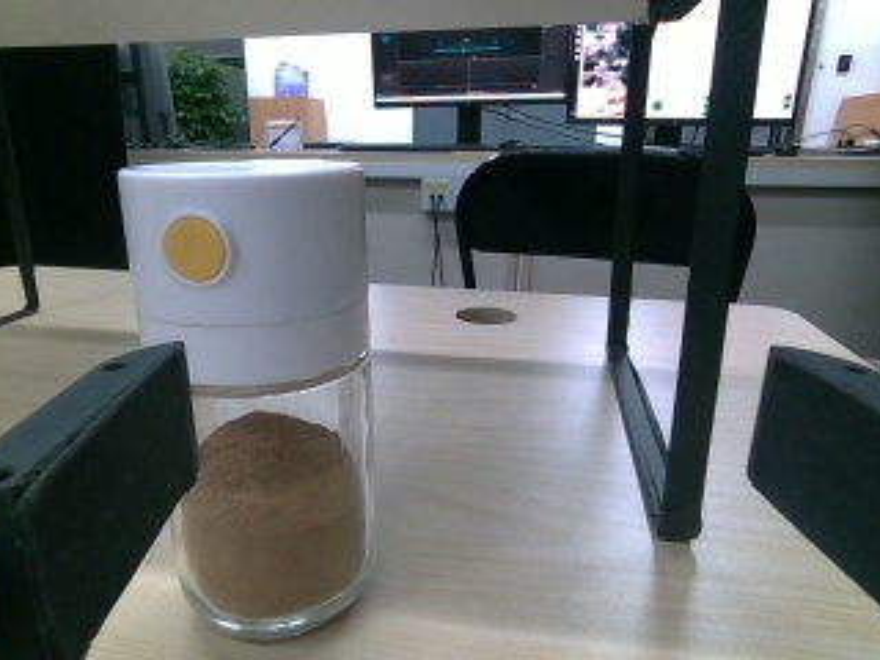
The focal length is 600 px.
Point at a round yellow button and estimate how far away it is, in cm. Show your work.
Pixel: (193, 240)
Edges: (195, 218), (195, 281)
Size in pixels = 281 - 218 = 63 px
Real size ~ 1.4 cm
Depth = focal length * real size / size in pixels = 600 * 1.4 / 63 = 13.3 cm
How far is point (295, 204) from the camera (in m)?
0.130
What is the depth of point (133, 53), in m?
1.973
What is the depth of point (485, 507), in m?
0.232
